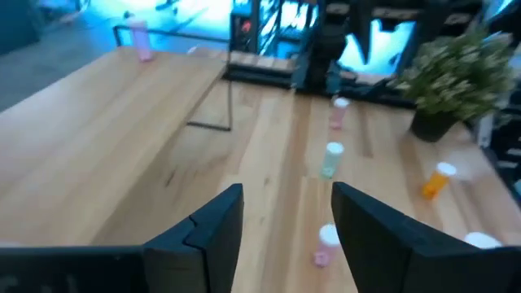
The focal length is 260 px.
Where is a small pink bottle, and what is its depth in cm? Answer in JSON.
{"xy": [136, 24], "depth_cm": 38.6}
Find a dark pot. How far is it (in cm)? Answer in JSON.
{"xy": [431, 125], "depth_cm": 53.2}
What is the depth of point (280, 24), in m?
2.841
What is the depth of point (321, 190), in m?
0.437
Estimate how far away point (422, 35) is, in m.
0.325
